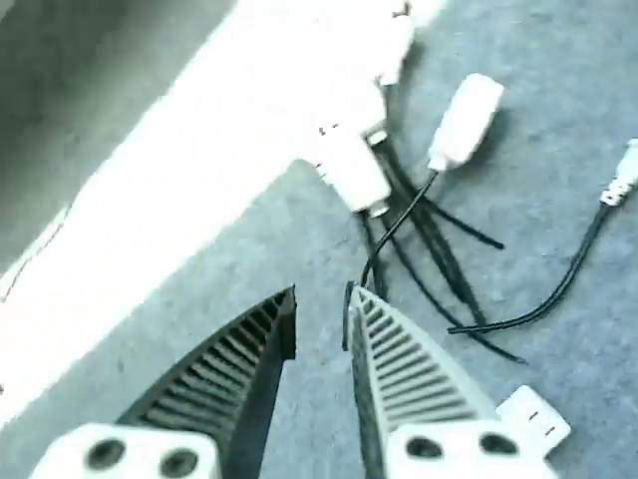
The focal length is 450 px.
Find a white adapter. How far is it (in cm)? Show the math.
Pixel: (468, 120)
Opposite edges: (439, 171), (489, 78)
Size in pixels = sqrt((489 - 439)^2 + (171 - 78)^2) = 106 px
Physical size: about 5.5 cm
Depth = focal length * physical size / size in pixels = 450 * 5.5 / 106 = 23.3 cm
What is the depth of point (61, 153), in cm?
32.2
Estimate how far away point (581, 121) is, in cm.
25.6
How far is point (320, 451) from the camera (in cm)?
29.2
